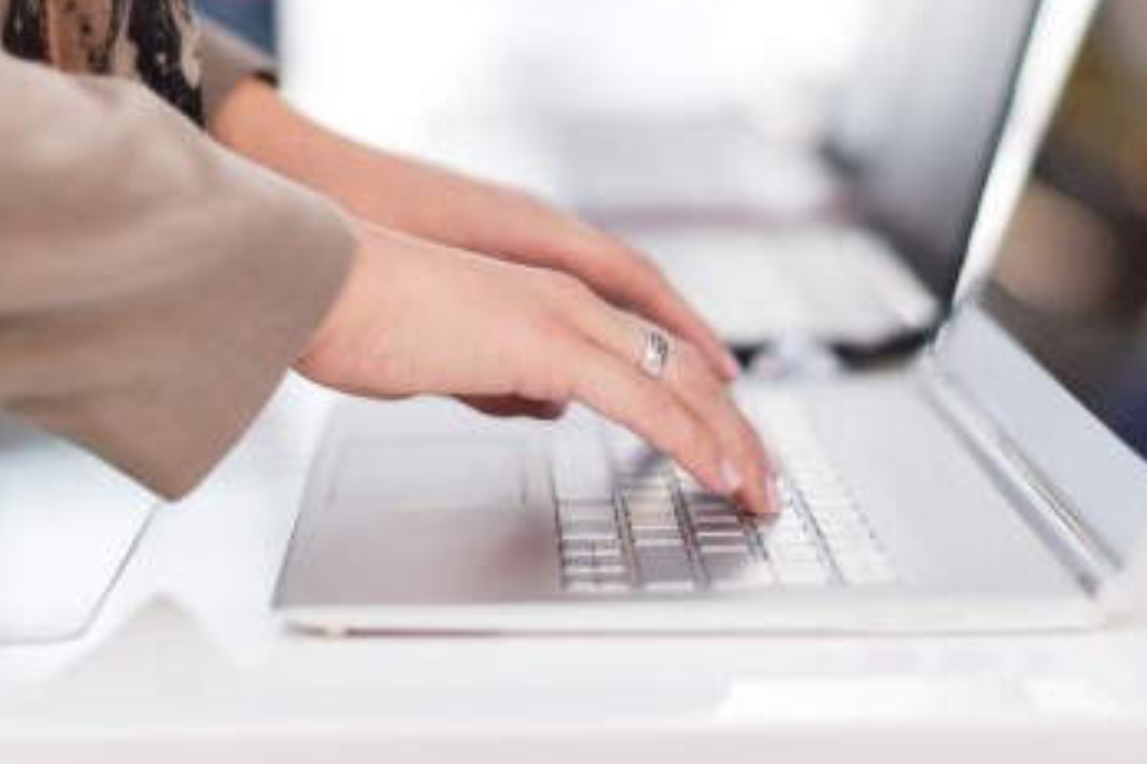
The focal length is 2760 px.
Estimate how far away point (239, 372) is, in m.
0.70
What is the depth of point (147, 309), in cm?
68.6
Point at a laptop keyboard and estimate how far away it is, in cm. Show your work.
Location: (702, 524)
Endpoints: (553, 504), (880, 547)
Apparent span = √((880 − 553)² + (547 − 504)²) = 330 px
True span ≈ 9.3 cm
Distance from the camera = focal length × true span / apparent span = 2760 × 9.3 / 330 = 77.8 cm
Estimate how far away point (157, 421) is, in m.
0.70
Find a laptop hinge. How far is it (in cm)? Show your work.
Location: (1023, 481)
Endpoints: (923, 358), (1105, 580)
Apparent span = √((1105 − 923)² + (580 − 358)²) = 287 px
True span ≈ 8.2 cm
Distance from the camera = focal length × true span / apparent span = 2760 × 8.2 / 287 = 78.9 cm
